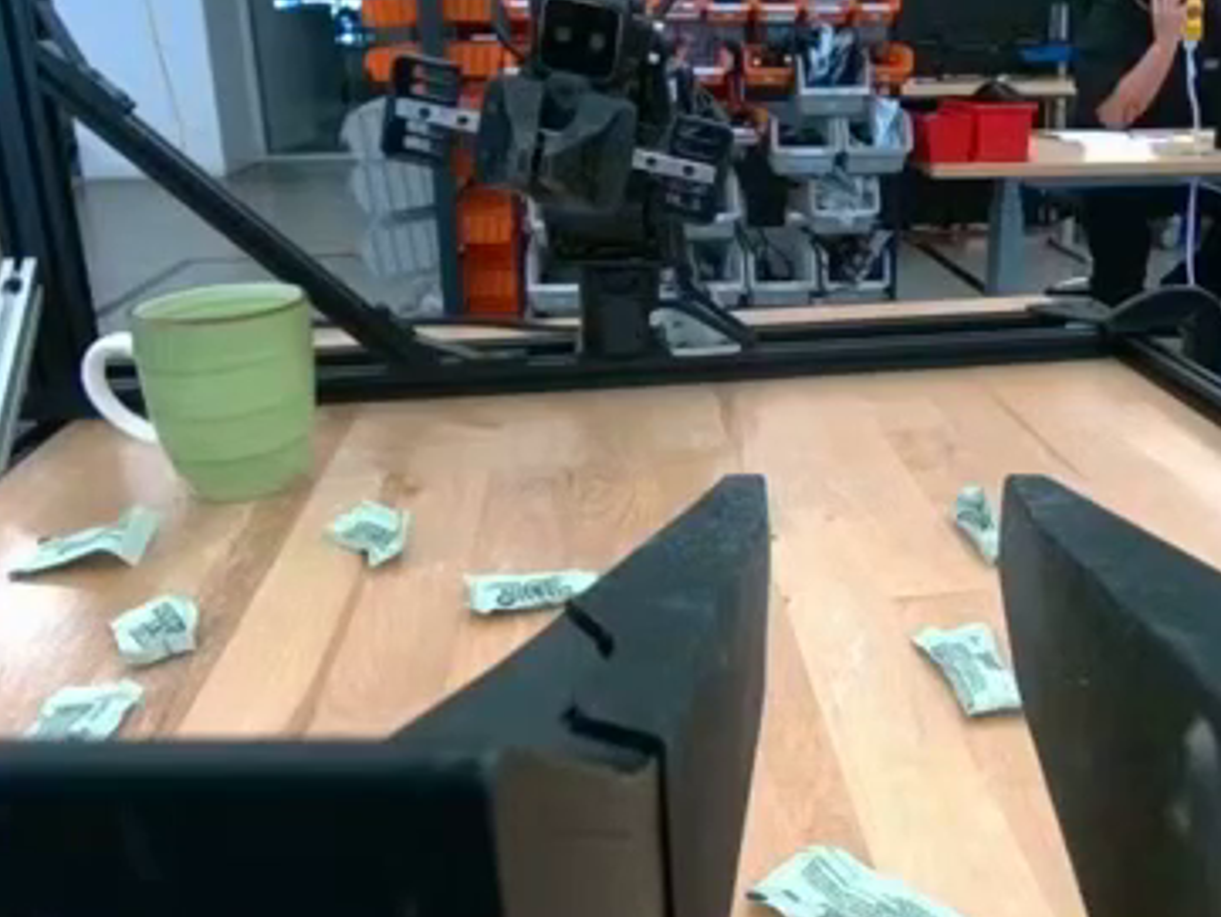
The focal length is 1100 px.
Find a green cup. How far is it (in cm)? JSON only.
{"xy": [221, 346], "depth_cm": 54.8}
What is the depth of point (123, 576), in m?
0.502
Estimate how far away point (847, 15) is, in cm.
220.3
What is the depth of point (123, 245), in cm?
455.7
